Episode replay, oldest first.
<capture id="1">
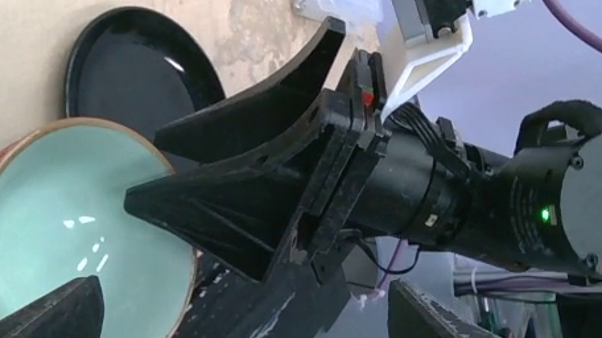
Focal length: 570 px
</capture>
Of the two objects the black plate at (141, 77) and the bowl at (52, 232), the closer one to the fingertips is the bowl.
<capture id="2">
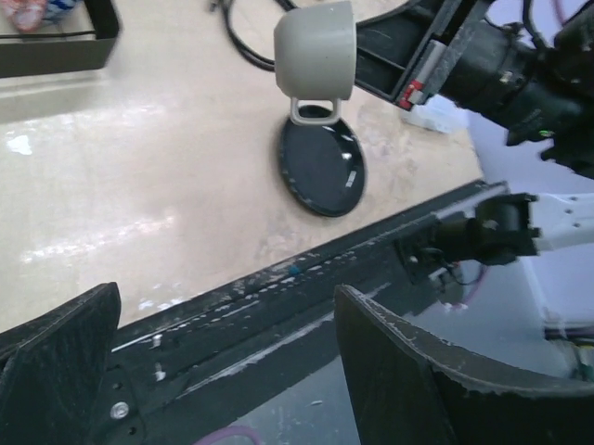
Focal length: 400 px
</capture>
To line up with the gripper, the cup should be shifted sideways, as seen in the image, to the left.
